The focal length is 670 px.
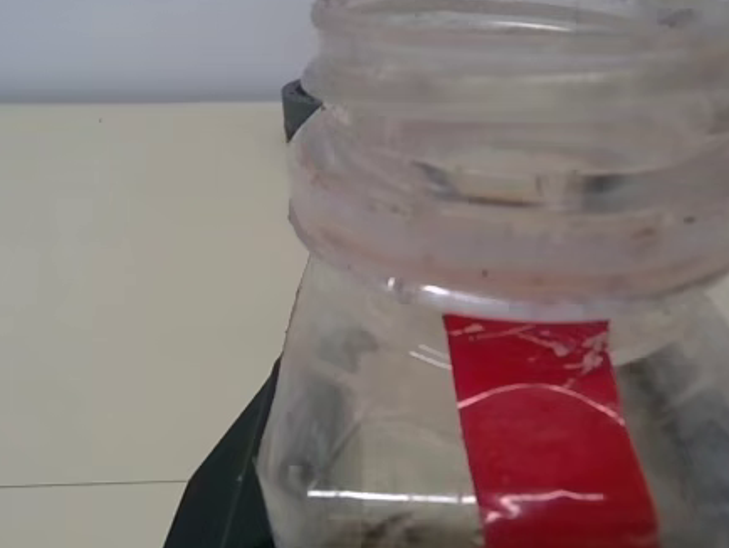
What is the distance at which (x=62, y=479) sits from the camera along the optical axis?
21.2cm

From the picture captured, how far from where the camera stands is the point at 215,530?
64 millimetres

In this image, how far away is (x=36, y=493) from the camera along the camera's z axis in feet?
0.684

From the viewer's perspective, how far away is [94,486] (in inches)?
8.25

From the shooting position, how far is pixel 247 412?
7.8 cm

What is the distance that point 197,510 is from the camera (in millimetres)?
68
